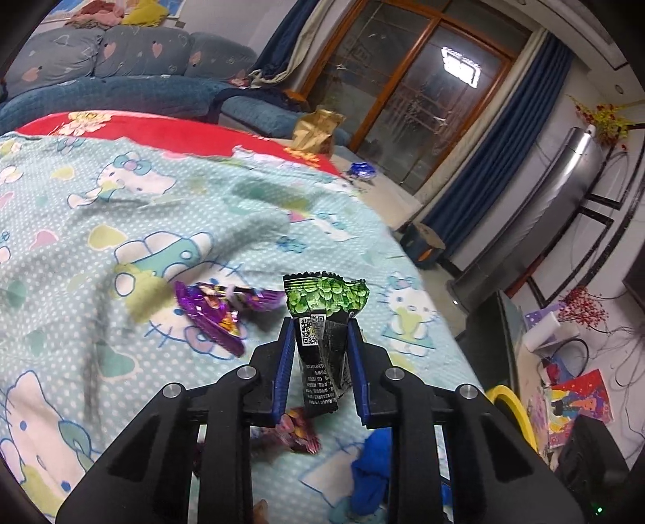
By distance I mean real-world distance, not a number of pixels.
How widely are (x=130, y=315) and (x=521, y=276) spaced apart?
213.8cm

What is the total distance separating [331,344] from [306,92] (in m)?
2.816

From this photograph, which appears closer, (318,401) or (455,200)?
(318,401)

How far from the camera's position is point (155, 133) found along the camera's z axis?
304 millimetres

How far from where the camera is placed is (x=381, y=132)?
2129 mm

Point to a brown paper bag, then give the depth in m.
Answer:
(317,129), 0.848 m

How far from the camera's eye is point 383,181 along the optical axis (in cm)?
138.2

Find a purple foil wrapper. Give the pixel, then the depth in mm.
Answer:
(220,312), 155 mm

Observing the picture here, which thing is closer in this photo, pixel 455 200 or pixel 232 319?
pixel 232 319

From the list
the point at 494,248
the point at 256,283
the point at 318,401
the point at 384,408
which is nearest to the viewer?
the point at 384,408

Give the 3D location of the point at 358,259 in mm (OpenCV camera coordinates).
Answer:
(41, -6, 271)

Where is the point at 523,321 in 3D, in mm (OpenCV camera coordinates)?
(1106, 304, 985)

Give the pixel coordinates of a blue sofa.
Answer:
[120, 68]

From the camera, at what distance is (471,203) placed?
1.655 meters

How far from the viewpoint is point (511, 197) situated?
1.553 metres

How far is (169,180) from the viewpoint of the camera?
22.2cm

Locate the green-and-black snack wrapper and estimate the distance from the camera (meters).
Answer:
(325, 319), 0.110 meters

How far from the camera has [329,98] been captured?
7.193 ft

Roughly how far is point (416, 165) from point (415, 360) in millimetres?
2300

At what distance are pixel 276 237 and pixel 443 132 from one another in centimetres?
234.0

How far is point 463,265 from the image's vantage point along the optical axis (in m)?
1.967

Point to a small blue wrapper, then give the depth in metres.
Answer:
[363, 169], 1.178 metres

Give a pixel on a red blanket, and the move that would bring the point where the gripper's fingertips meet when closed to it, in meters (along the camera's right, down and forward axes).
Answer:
[161,129], offset (-0.285, -0.277, 0.195)
